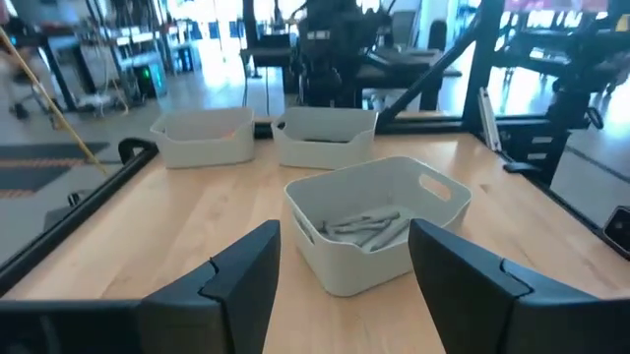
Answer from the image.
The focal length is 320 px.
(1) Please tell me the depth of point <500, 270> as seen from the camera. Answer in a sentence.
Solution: It's about 68 mm away.
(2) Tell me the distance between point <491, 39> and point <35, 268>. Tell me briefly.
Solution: Somewhere around 867 mm.
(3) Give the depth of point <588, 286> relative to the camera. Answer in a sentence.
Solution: It's 340 mm away.
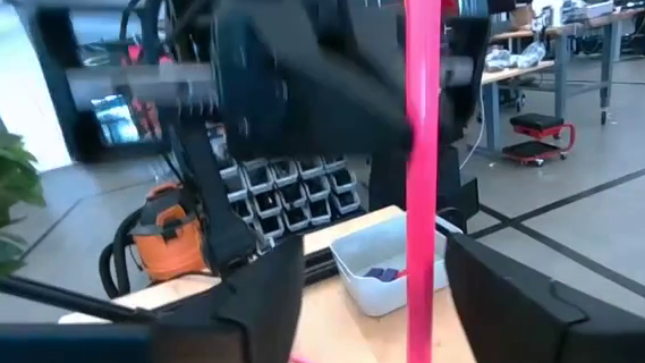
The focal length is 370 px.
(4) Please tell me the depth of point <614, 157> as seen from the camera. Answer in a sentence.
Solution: It's about 2712 mm away.
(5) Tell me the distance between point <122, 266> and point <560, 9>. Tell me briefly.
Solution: Somewhere around 3937 mm.
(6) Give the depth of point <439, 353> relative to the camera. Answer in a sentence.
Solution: It's 467 mm away.
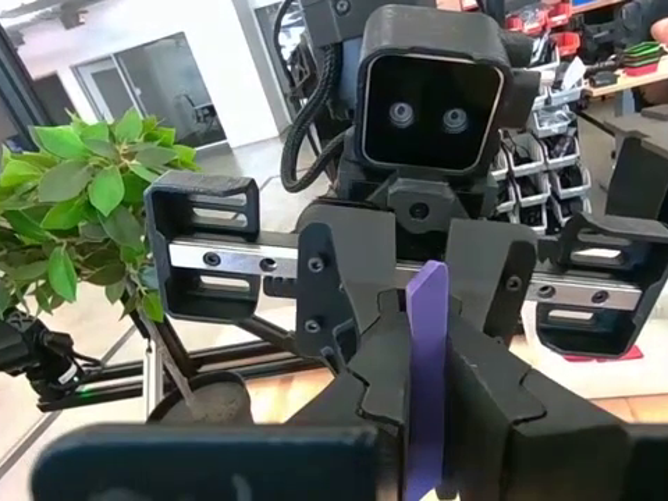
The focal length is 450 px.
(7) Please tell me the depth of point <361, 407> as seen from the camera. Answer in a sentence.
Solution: It's about 61 mm away.
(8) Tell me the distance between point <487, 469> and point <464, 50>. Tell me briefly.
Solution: Somewhere around 116 mm.
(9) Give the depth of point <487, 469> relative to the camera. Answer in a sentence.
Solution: It's 66 mm away.
